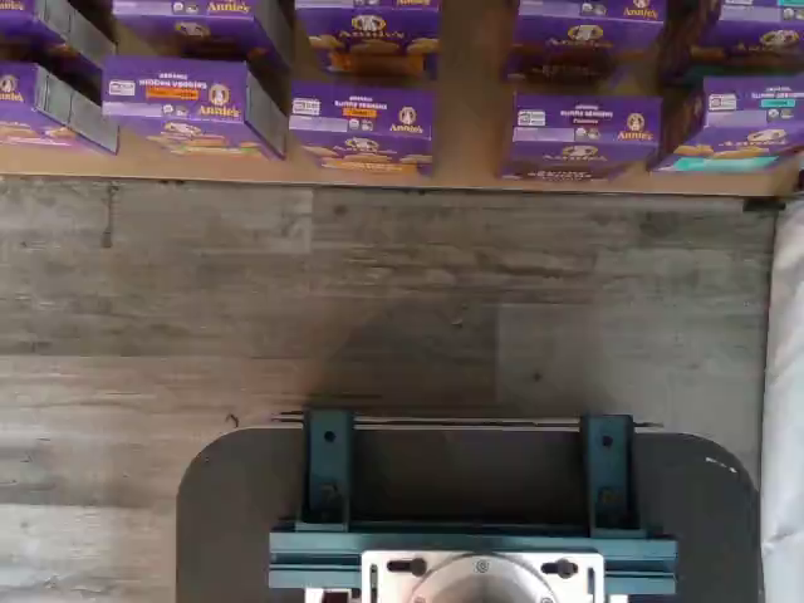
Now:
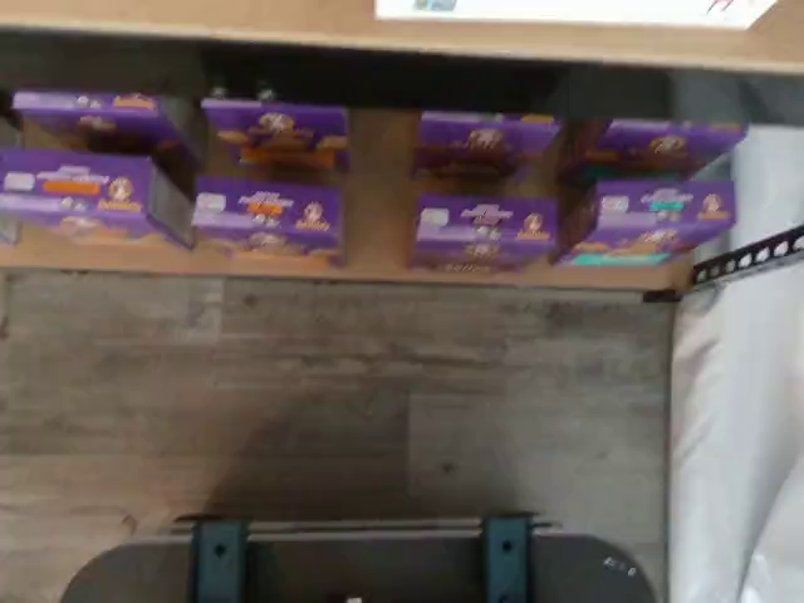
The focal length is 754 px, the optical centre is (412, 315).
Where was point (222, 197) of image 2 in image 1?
[317, 102]
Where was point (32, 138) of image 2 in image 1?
[127, 46]
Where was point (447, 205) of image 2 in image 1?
[544, 106]
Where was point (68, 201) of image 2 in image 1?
[169, 108]
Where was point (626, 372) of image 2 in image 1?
[722, 282]
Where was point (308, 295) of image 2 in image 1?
[396, 205]
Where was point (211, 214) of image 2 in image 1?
[307, 119]
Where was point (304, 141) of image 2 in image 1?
[396, 43]
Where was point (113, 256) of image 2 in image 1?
[209, 166]
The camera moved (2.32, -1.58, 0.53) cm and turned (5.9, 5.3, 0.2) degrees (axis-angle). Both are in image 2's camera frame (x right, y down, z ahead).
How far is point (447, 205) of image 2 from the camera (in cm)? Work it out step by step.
Same point in image 1: (544, 106)
Lens distortion: small
Without the rotation = (544, 106) rotated by (-5.9, -5.3, -0.2) degrees = (470, 189)
Shift in x = 470 - 447 = 23 px
Pixels from centre = 470 - 412 = 58 px
Depth = (focal length × move right - pixels from centre × move ahead) / shift = (754 × 2.32 - 58 × 0.53) / 23 = (1749.28 - 30.74) / 23 = 1718.54 / 23 = 74.7 cm
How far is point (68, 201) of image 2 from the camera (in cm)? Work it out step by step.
Same point in image 1: (169, 108)
Lens distortion: small
Without the rotation = (169, 108) rotated by (-5.9, -5.3, -0.2) degrees = (95, 185)
Shift in x = 95 - 68 = 27 px
Pixels from centre = 95 - 412 = -317 px
Depth = (focal length × move right - pixels from centre × move ahead) / shift = (754 × 2.32 - (-317) × 0.53) / 27 = (1749.28 - (-168.01)) / 27 = 1917.29 / 27 = 71.0 cm
